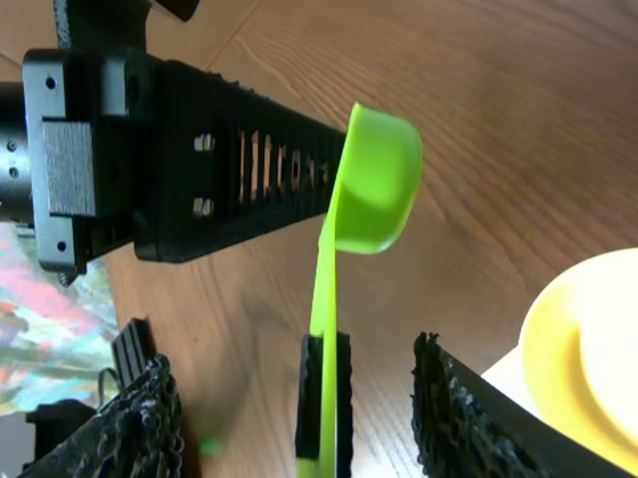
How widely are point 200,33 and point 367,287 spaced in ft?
1.89

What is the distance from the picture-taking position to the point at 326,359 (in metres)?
0.09

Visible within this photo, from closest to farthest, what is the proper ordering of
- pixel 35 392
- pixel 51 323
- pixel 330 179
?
pixel 330 179 < pixel 51 323 < pixel 35 392

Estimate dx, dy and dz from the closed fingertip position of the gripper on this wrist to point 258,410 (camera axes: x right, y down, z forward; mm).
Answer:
(-54, 143, 346)

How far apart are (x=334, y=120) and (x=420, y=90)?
111 millimetres

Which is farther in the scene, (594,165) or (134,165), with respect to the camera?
(594,165)

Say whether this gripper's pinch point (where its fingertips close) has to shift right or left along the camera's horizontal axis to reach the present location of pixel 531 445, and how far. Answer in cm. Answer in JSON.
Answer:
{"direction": "right", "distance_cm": 3.7}

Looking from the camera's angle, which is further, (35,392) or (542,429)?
(35,392)

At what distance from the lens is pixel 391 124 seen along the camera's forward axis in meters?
0.13

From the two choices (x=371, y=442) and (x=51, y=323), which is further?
(x=51, y=323)

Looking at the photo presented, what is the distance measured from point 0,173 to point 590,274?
0.28 m

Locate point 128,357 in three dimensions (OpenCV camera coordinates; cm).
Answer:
(-26.2, 16.3, 57.0)

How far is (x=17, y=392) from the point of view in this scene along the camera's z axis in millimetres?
1055

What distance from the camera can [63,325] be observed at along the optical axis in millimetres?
1005

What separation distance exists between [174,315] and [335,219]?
0.51m

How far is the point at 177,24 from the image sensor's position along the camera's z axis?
0.71 metres

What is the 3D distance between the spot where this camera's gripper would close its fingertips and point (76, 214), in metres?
0.07

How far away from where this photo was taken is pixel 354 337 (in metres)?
0.41

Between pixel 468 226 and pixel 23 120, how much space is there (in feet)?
1.11

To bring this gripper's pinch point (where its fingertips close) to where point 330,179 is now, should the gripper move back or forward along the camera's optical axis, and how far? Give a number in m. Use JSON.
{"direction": "forward", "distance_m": 0.055}

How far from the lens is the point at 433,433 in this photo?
0.227 feet

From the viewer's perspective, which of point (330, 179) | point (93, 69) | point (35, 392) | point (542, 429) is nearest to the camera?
point (542, 429)

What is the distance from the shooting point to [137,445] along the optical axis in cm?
7.6

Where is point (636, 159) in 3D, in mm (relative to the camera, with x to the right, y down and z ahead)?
(228, -57, 331)

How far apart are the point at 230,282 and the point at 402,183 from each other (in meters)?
0.44

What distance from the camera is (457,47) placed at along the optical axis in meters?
0.46

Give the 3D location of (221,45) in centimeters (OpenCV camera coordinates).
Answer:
(-17.8, -35.1, 76.6)
